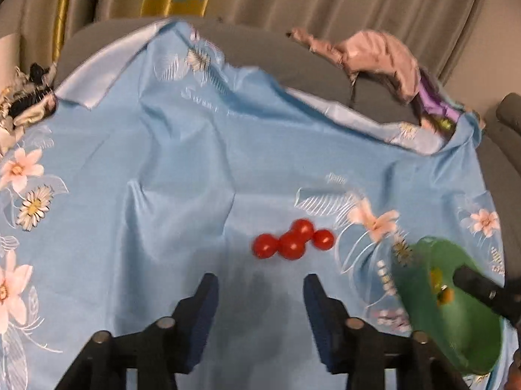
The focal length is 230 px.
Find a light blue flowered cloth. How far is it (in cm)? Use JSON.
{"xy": [167, 156], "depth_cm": 29.3}
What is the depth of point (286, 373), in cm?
17.2
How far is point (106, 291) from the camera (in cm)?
16.7
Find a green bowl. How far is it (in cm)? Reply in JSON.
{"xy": [451, 317], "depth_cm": 25.5}
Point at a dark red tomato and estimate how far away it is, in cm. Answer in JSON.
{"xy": [264, 246], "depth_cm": 23.6}
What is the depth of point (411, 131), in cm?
50.9
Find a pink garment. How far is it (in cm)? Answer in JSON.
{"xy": [372, 51], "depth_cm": 43.9}
